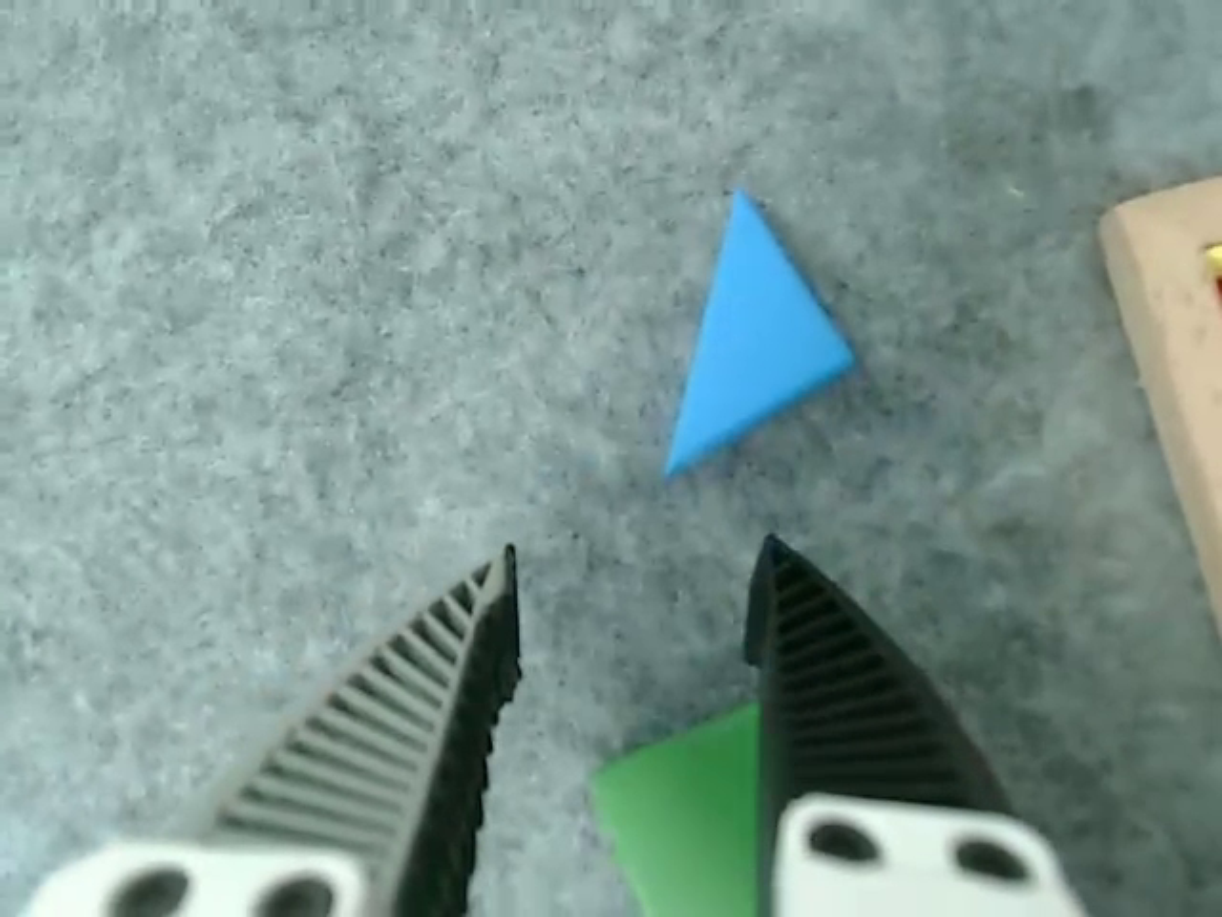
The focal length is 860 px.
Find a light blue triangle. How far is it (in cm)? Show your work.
Pixel: (755, 344)
Endpoints: (699, 331), (848, 369)
Apparent size = sqrt((848 - 699)**2 + (369 - 331)**2) = 154 px
True size ~ 2.4 cm
Depth = focal length * true size / apparent size = 860 * 2.4 / 154 = 13.4 cm
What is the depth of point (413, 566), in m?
0.147
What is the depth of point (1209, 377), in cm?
12.5
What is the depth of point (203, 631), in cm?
15.3
